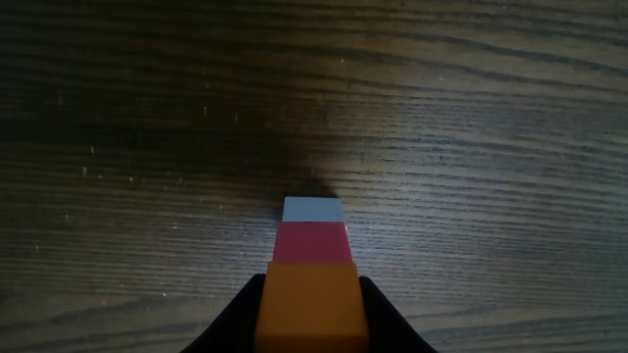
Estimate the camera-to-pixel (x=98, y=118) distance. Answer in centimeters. 13.4
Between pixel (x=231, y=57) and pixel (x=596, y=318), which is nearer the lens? pixel (x=231, y=57)
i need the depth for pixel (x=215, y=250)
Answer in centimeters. 15.6
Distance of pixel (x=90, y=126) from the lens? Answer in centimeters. 13.5
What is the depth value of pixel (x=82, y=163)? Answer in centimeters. 14.0
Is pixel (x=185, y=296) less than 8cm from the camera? No
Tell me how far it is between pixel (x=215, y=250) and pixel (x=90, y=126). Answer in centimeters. 7.8
